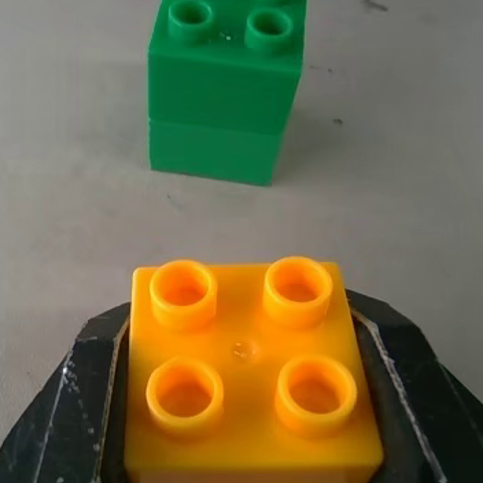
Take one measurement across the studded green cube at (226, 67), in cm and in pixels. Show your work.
Physical size ~ 3.1 cm
Edges: (149, 58), (299, 76)
Size in the image = sqrt((299 - 149)**2 + (76 - 58)**2) = 151 px
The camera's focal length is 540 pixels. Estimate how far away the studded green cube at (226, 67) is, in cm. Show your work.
Depth = focal length * physical size / size in the image = 540 * 3.1 / 151 = 11.1 cm
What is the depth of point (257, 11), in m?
0.110
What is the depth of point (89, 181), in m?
0.139
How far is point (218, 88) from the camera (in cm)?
11.5
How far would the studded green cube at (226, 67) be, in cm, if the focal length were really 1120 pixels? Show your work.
Depth = focal length * physical size / size in the image = 1120 * 3.1 / 151 = 23.0 cm
